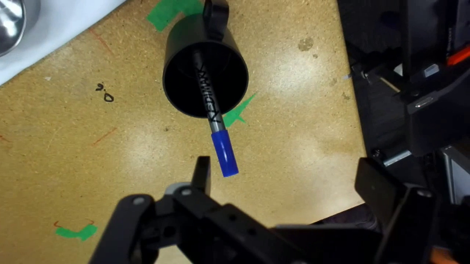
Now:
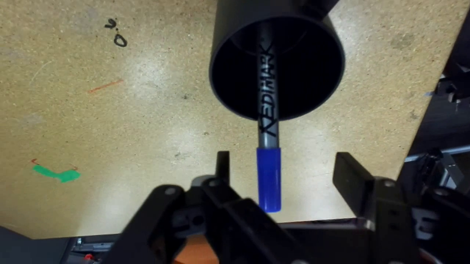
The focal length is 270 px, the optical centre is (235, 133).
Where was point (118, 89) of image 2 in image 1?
[114, 136]
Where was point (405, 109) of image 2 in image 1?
[337, 93]
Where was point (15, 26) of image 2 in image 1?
[32, 107]
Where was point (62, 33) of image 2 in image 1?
[66, 103]
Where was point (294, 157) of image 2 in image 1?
[271, 160]
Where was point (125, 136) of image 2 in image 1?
[128, 178]
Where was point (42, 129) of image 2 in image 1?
[60, 189]
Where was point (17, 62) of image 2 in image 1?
[35, 135]
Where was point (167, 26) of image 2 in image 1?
[139, 78]
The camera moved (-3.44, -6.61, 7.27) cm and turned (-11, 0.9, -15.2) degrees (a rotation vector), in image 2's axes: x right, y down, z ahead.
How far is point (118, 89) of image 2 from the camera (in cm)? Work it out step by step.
Same point in image 1: (114, 136)
Lens distortion: small
Corrected for the turn = (114, 136) rotated by (11, -0.9, 15.2) degrees = (116, 50)
Parallax in y = 50 - 89 = -39 px
Pixels from centre = 50 - 133 = -83 px
Depth = (focal length * move down - pixels from centre * move ahead) / parallax = (270 * (-6.61) - (-83) * 7.27) / (-39) = (-1784.7 - (-603.41)) / (-39) = -1181.29 / (-39) = 30.3 cm
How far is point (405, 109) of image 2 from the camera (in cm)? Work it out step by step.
Same point in image 1: (337, 93)
Lens distortion: small
Corrected for the turn = (337, 93) rotated by (11, -0.9, 15.2) degrees = (350, 68)
Parallax in x = 350 - 405 = -55 px
Pixels from centre = 350 - 235 = 115 px
Depth = (focal length * move right - pixels from centre * move ahead) / parallax = (270 * (-3.44) - 115 * 7.27) / (-55) = (-928.8 - 836.05) / (-55) = -1764.85 / (-55) = 32.1 cm
